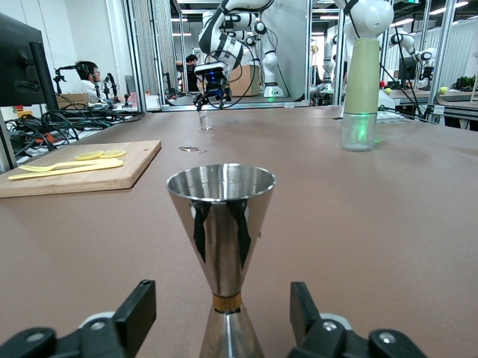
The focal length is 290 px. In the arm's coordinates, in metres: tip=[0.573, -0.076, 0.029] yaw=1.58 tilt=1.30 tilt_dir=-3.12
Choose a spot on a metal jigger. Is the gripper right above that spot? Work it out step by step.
Metal jigger: pixel (221, 201)
Spot straight below the gripper: (223, 291)
Offset right in the picture ≈ 0.007 m
Offset up in the picture ≈ -0.038 m (as if seen from straight overhead; perspective puts the point's pixel above the landing spot)
Picture right, in the arm's axes = (cos(yaw), sin(yaw)) = (cos(1.58), sin(1.58)) = (-0.009, 1.000)
Picture up, in the arm's axes = (-sin(yaw), cos(yaw)) = (-1.000, -0.009)
Move = offset right × picture right + offset up × picture up = 0.007 × (-0.009, 1.000) + (-0.038) × (-1.000, -0.009) = (0.038, 0.007) m
New position = tip + move = (0.573, -0.076) + (0.038, 0.007) = (0.611, -0.069) m
Length of the move = √(0.038² + 0.007²) = 0.039 m
Lined up (within 0.02 m)? 0.039 ≥ 0.02, so no
